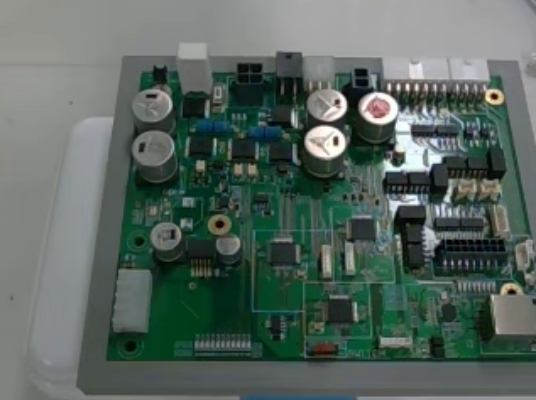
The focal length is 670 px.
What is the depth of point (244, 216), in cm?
28.1
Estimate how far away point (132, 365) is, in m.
0.25
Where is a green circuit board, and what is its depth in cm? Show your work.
Pixel: (347, 265)
Edges: (124, 216), (527, 218)
Span in pixels = √((527 - 124)² + (218 - 216)²) = 403 px
Physical span ≈ 17.0 cm
Distance from the camera = focal length · physical span / span in pixels = 670 · 17.0 / 403 = 28.3 cm
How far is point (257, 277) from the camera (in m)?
0.27
